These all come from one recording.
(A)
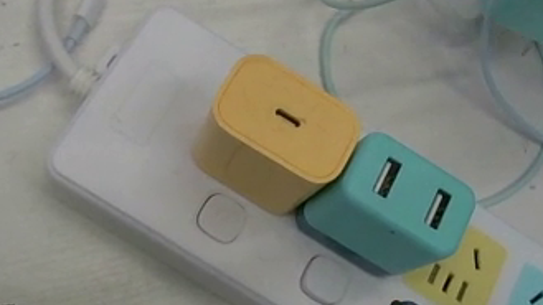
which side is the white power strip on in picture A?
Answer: Left.
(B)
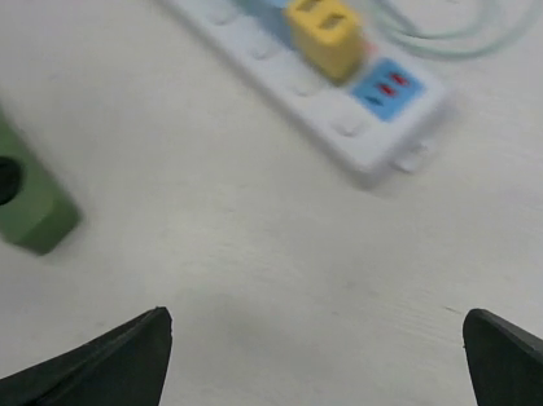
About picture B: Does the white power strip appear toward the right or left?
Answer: Right.
